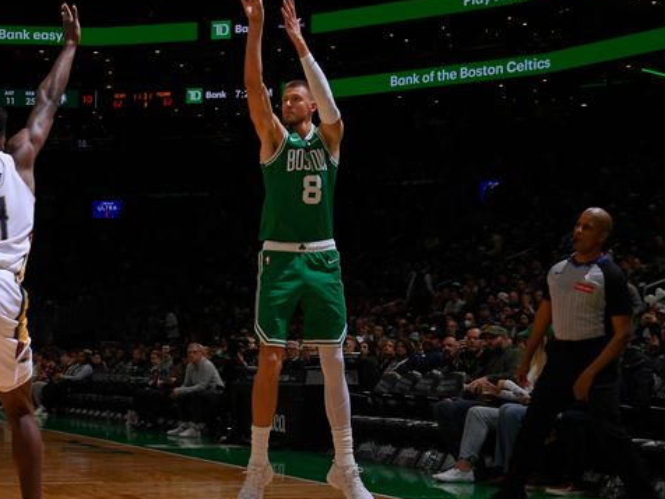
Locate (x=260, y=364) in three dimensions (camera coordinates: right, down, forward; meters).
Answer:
(-0.38, 0.60, 6.22)

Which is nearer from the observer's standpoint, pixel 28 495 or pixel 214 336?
pixel 28 495

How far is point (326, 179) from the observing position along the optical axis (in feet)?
20.4

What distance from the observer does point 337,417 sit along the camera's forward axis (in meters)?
6.30

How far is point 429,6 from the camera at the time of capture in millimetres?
24969

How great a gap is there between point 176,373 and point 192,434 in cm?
208

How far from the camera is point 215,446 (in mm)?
12090

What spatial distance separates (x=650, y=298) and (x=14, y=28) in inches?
784

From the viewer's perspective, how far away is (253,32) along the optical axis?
5826mm

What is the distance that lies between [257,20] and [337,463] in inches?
91.5

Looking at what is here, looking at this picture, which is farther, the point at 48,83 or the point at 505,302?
the point at 505,302

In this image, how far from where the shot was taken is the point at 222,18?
92.9ft

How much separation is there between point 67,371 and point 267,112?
1440 cm

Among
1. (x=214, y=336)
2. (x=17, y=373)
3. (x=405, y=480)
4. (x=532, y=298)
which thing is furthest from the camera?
(x=214, y=336)

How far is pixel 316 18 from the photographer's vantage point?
86.7 ft

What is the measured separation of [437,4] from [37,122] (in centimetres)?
2085

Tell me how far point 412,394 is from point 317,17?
17211 millimetres

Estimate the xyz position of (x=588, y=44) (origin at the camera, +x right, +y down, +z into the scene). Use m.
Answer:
(5.00, -4.02, 23.36)

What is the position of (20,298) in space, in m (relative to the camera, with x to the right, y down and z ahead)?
(-1.18, 0.19, 4.41)

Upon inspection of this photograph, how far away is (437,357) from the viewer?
11.7 m

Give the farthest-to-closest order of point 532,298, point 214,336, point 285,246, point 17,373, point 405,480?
point 214,336 > point 532,298 > point 405,480 > point 285,246 > point 17,373

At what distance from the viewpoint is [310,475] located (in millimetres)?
8913

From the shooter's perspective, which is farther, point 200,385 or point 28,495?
point 200,385
